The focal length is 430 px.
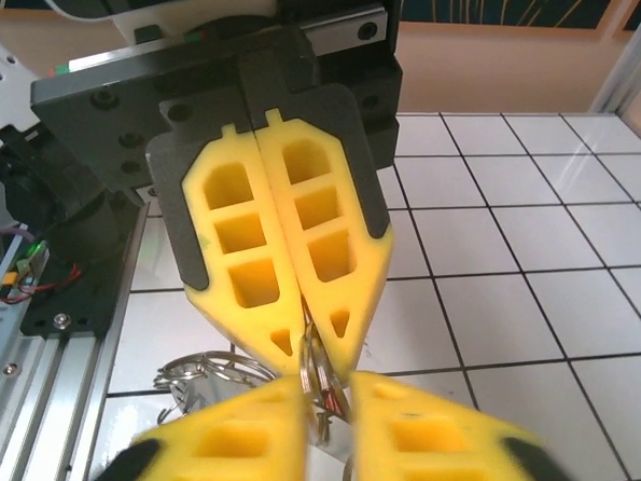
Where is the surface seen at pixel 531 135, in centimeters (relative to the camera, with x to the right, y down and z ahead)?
(31.4, -15.6, 62.7)

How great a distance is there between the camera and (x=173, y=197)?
10.2 cm

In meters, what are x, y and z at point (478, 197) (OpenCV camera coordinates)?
(0.196, -0.053, 0.524)

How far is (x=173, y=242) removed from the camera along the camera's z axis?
0.330ft

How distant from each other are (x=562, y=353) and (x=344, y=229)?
0.38 metres

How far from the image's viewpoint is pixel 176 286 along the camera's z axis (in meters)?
0.41

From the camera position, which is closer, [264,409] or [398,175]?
[264,409]

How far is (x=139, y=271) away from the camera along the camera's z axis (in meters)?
0.42

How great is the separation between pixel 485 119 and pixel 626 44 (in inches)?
10.22

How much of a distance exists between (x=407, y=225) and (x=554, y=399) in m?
0.22

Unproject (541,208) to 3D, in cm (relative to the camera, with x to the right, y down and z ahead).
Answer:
(27.2, -3.9, 52.0)

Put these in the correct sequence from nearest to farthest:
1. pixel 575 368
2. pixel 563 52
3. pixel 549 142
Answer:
pixel 575 368
pixel 549 142
pixel 563 52

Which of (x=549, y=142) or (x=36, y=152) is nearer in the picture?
(x=36, y=152)

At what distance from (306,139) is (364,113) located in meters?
0.05

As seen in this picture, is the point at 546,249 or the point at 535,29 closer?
the point at 546,249

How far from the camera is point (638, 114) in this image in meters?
0.69

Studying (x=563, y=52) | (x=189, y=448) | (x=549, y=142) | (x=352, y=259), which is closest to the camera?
(x=189, y=448)

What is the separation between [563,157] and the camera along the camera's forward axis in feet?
1.95

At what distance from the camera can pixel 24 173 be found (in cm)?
31.1

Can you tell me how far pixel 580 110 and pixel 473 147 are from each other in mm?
298

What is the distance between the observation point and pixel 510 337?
1.300ft

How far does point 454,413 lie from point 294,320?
0.04m

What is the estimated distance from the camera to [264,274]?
0.340ft
